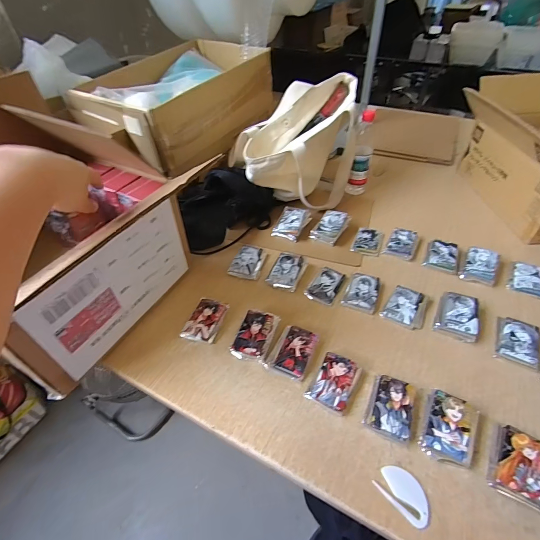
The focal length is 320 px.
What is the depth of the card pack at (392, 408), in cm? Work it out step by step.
Edge pixels: (402, 380), (385, 436)
True span ≈ 8.9 cm
Apparent span = √((402 − 385)² + (436 − 380)²) = 59 px
Depth = focal length × true span / apparent span = 320 × 8.9 / 59 = 48.3 cm
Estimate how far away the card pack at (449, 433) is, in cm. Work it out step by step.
Edge pixels: (457, 396), (443, 461)
True span ≈ 9.5 cm
Apparent span = √((457 − 443)² + (461 − 396)²) = 66 px
Depth = focal length × true span / apparent span = 320 × 9.5 / 66 = 46.1 cm
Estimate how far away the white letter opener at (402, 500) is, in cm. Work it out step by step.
Edge pixels: (380, 469), (430, 519)
True span ≈ 9.3 cm
Apparent span = √((430 − 380)² + (519 − 469)²) = 71 px
Depth = focal length × true span / apparent span = 320 × 9.3 / 71 = 41.9 cm
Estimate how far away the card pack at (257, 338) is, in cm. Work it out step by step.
Edge pixels: (266, 312), (244, 359)
True span ≈ 9.3 cm
Apparent span = √((266 − 244)² + (359 − 312)²) = 52 px
Depth = focal length × true span / apparent span = 320 × 9.3 / 52 = 57.2 cm
